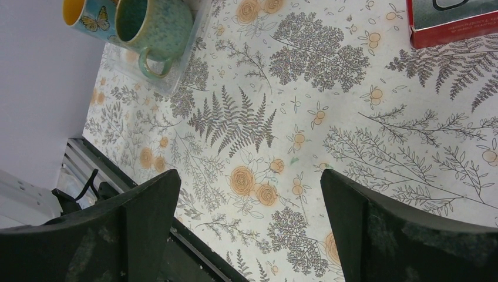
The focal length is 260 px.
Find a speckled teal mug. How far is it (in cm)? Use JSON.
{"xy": [154, 23], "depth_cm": 34.4}
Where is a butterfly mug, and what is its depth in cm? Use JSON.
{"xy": [88, 14], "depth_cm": 38.9}
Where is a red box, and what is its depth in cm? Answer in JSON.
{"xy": [447, 20], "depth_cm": 19.7}
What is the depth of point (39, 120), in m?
0.583
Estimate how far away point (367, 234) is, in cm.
9.2
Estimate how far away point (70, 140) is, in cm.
63.9
